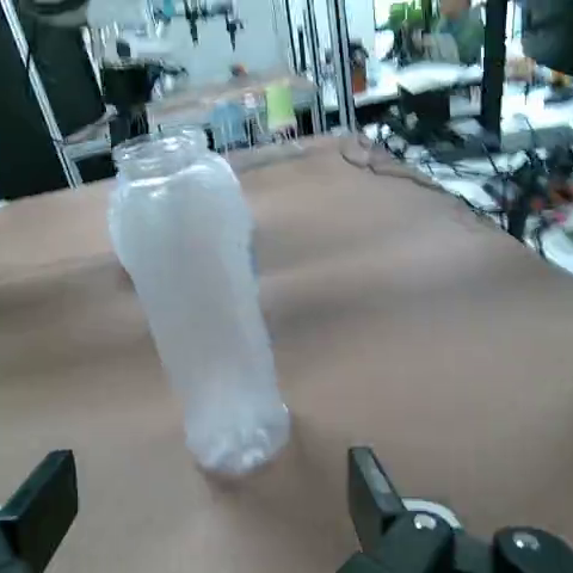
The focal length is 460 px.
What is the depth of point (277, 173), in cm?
110.8
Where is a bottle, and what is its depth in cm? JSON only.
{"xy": [180, 214], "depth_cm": 25.9}
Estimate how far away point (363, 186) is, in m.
0.89
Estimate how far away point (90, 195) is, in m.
1.32
